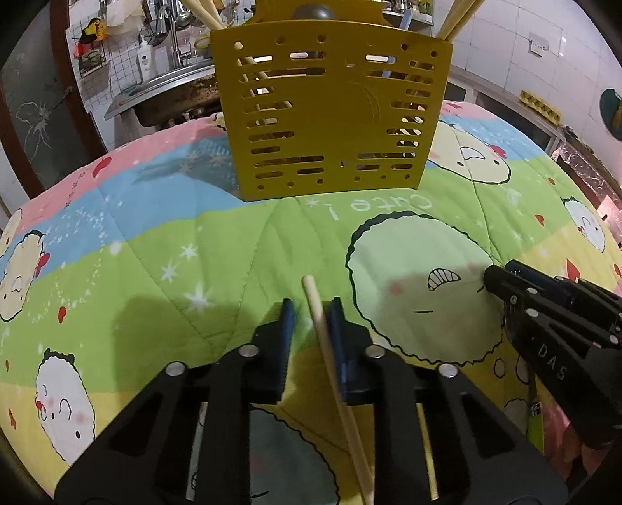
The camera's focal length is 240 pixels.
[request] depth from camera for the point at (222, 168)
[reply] 8 inches from the camera.
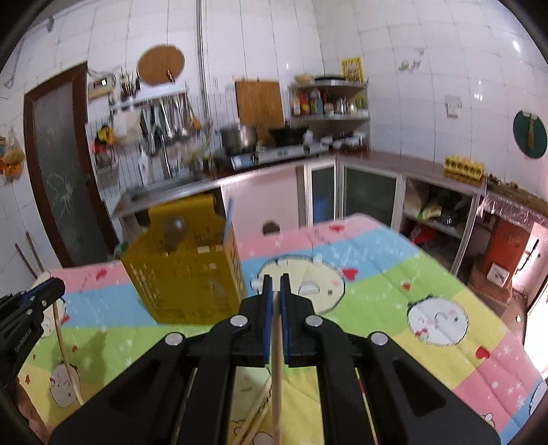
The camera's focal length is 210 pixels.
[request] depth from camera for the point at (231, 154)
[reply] 51 inches from the camera.
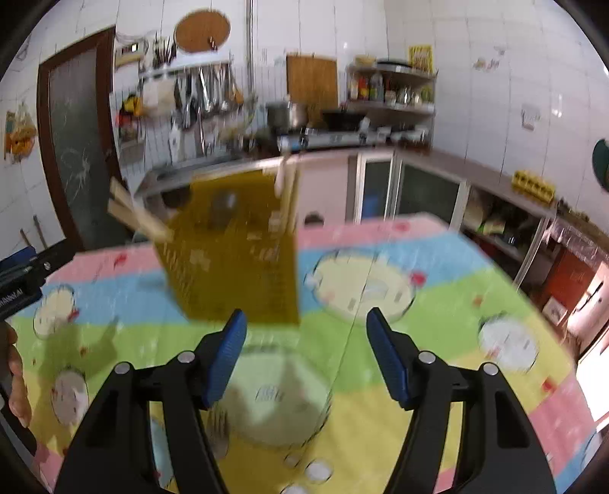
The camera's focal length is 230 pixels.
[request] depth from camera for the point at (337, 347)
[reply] 10 inches from the camera.
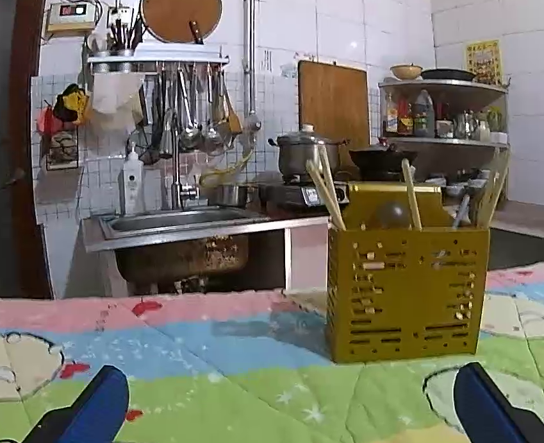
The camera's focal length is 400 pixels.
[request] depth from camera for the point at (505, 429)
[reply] 3 inches from the camera.
